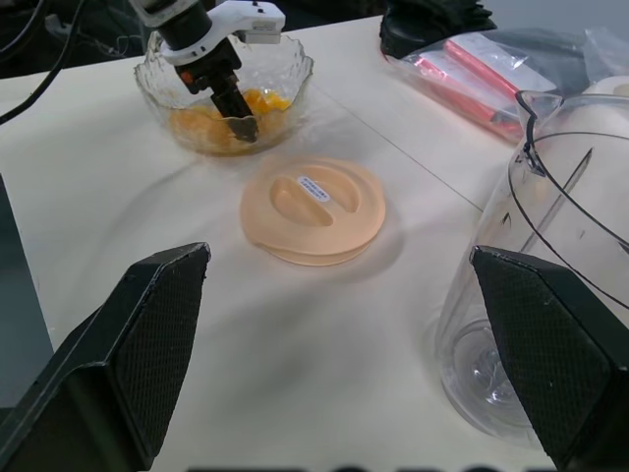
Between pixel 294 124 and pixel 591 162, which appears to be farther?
pixel 294 124

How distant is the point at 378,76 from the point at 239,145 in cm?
28.4

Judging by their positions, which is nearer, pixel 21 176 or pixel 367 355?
pixel 367 355

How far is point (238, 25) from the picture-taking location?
326 millimetres

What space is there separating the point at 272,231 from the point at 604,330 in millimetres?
272

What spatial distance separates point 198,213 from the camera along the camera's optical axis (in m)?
0.351

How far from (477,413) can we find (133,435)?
9.47 inches

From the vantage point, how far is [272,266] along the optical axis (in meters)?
0.316

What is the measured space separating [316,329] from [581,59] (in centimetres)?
51.3

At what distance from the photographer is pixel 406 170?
0.423m

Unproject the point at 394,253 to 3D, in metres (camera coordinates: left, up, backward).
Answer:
(-0.075, -0.015, -0.337)

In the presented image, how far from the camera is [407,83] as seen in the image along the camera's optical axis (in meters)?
0.563

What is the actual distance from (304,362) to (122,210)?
215 millimetres

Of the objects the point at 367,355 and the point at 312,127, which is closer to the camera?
the point at 367,355

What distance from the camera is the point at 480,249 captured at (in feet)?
0.326

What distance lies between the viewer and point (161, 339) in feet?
0.229

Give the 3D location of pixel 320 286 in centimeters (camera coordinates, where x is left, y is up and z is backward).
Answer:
(-1.0, -4.0, -30.6)

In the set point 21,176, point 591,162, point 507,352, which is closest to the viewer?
point 507,352

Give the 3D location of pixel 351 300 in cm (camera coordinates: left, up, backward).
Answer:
(-3.3, -4.9, -29.9)

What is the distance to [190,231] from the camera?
336 millimetres

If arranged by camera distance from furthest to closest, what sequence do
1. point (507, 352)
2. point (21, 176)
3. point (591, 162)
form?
point (21, 176) → point (591, 162) → point (507, 352)

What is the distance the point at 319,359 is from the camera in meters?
0.263

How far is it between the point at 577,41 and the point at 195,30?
1.671 feet
